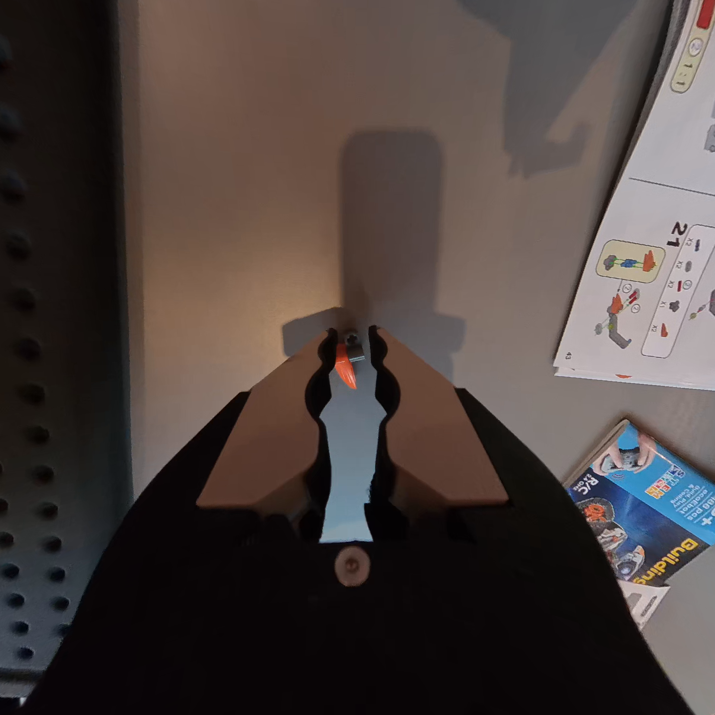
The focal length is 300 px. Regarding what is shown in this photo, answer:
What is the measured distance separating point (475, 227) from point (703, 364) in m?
0.16

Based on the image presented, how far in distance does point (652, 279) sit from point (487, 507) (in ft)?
0.59

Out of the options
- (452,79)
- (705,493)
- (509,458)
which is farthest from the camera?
(705,493)

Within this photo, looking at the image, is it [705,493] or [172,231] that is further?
[705,493]

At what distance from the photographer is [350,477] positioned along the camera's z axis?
187 mm

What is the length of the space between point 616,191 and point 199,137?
19.9 centimetres

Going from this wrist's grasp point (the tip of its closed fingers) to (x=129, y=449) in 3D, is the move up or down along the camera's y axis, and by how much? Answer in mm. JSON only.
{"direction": "down", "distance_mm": 66}

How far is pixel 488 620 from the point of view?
44mm

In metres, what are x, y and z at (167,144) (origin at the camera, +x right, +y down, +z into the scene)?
(-0.085, -0.096, 0.135)

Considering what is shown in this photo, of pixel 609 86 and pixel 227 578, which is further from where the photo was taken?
pixel 609 86

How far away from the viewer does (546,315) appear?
0.546ft

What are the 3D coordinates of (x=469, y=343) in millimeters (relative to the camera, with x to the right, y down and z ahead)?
(62, -8, 168)

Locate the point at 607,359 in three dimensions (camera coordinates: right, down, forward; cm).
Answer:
(14.4, 0.1, 17.3)

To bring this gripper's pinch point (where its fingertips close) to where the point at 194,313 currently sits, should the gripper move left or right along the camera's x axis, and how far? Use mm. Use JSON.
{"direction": "left", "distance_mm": 83}

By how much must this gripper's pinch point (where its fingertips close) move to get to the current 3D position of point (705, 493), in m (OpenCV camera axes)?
(0.230, 0.103, 0.044)

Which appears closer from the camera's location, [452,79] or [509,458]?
[509,458]

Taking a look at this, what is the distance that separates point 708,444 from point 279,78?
1.059 ft

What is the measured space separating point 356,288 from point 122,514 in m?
0.19

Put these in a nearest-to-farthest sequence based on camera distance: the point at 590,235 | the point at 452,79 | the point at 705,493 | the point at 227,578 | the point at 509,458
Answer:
the point at 227,578 → the point at 509,458 → the point at 452,79 → the point at 590,235 → the point at 705,493

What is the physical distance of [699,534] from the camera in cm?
20.8

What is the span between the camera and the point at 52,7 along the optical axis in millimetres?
107

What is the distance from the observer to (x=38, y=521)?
0.16m

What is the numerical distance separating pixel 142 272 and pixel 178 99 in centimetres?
7.8

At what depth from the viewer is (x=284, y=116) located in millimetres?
135

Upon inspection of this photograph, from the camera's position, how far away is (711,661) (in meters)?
0.25

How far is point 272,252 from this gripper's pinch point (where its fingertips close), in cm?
5.7

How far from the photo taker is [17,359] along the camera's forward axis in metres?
0.13
